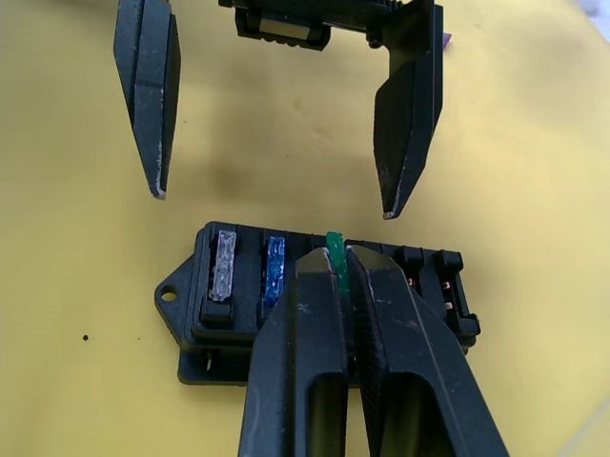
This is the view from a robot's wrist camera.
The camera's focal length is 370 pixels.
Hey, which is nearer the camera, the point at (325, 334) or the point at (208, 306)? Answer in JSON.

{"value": "point at (325, 334)"}

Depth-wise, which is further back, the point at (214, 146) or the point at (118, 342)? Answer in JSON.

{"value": "point at (214, 146)"}

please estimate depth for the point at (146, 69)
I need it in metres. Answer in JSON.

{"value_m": 0.108}

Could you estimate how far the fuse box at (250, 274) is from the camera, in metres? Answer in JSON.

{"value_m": 0.121}

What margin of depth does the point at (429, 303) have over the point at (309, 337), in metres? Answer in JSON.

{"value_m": 0.070}

